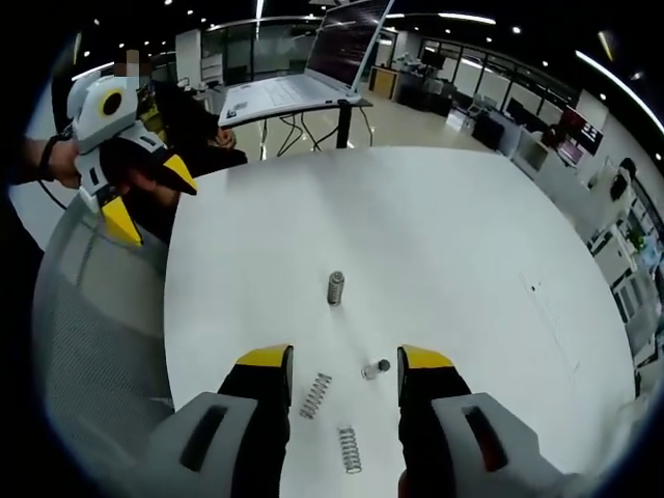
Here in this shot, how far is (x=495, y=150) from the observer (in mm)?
3120

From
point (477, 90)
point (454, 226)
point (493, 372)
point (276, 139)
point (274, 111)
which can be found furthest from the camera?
point (477, 90)

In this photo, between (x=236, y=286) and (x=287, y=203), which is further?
(x=287, y=203)

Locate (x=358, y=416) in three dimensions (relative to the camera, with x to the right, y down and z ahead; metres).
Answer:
(0.018, 0.166, 0.178)

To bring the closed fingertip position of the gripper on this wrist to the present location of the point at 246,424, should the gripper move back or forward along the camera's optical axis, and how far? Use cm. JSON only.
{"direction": "back", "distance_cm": 8.0}

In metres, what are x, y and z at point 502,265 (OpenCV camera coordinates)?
(0.296, 0.021, 0.322)

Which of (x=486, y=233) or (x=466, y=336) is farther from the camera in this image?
(x=486, y=233)

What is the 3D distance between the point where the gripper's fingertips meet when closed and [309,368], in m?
0.11

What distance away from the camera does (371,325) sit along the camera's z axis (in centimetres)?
24.4

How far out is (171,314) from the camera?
0.22 m

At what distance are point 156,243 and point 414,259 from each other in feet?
1.51

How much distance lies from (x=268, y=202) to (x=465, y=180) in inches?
19.01

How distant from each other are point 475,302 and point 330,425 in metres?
0.25

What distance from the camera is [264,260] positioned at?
0.28 m

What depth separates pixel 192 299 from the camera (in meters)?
0.23

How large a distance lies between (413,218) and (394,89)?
479.7cm

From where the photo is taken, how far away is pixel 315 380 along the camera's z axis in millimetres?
199

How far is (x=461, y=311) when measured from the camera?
262 millimetres

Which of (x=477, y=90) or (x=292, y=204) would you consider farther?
(x=477, y=90)

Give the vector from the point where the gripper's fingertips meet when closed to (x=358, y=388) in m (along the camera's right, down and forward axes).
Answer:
(0.015, 0.079, 0.072)

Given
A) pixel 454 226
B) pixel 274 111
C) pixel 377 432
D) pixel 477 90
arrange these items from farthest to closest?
pixel 477 90, pixel 454 226, pixel 274 111, pixel 377 432

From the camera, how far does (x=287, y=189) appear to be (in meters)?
0.38

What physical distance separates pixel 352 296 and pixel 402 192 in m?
0.25

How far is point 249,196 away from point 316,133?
2.29 metres

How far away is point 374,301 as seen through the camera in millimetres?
263

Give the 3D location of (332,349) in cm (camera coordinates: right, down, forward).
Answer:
(-0.9, 10.4, 22.3)

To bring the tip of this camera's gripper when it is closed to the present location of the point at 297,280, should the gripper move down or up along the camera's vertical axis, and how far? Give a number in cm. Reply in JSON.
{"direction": "up", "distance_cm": 2.8}
